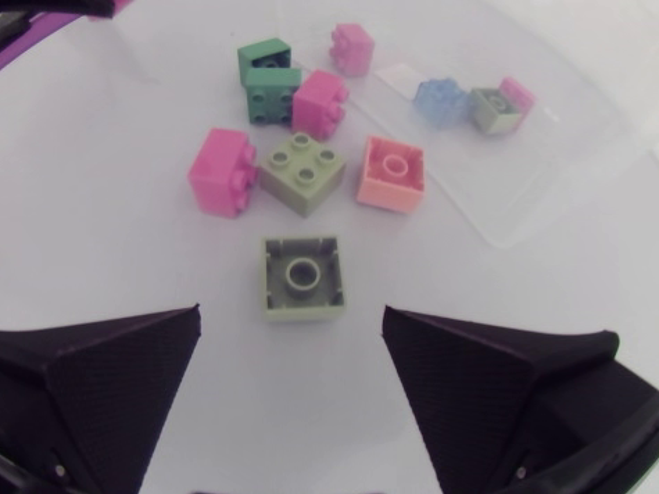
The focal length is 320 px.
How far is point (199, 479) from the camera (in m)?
0.099
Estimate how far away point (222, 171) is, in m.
0.133
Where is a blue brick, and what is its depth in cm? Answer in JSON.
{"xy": [441, 101], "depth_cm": 18.1}
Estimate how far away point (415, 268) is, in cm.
14.8
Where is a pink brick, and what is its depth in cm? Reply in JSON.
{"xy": [222, 174], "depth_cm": 13.3}
